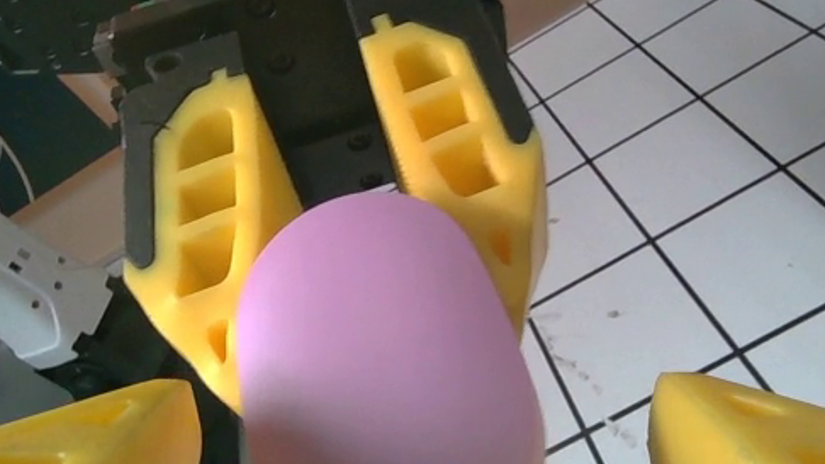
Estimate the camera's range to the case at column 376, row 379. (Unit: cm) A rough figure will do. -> Around 9 cm.
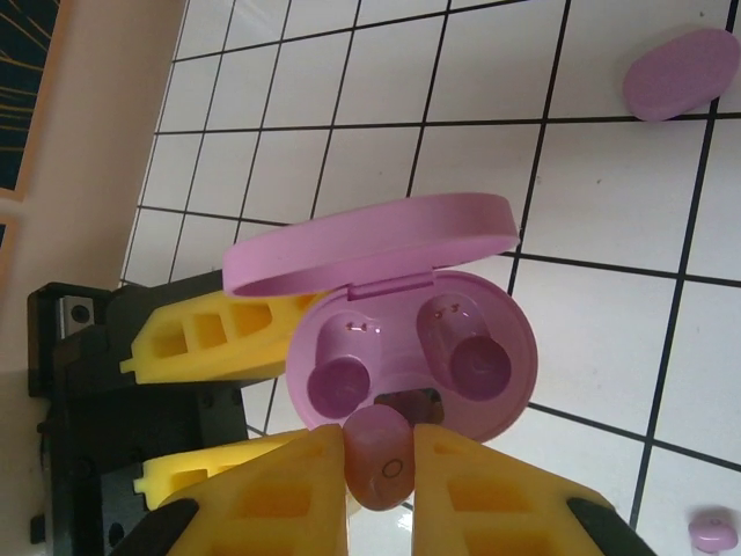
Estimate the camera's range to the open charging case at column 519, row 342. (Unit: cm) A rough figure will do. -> Around 10 cm.
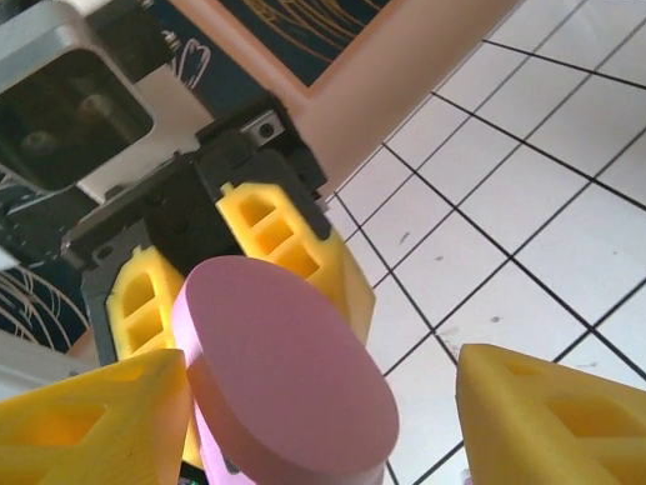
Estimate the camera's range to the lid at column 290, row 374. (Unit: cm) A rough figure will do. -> Around 9 cm.
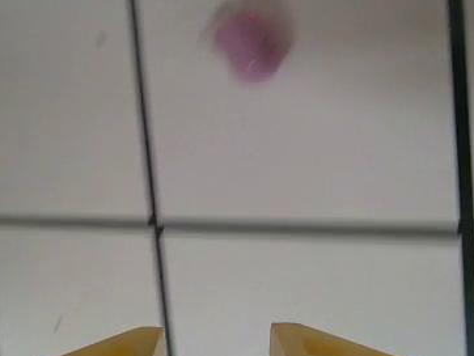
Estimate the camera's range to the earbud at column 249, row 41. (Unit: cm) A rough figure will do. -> Around 15 cm.
